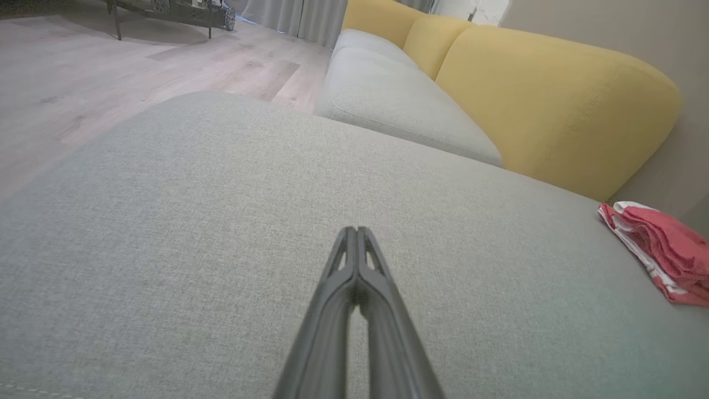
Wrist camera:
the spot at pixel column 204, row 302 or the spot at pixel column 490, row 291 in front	the spot at pixel column 204, row 302
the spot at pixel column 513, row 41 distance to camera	39.3 in
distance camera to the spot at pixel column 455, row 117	33.9 in
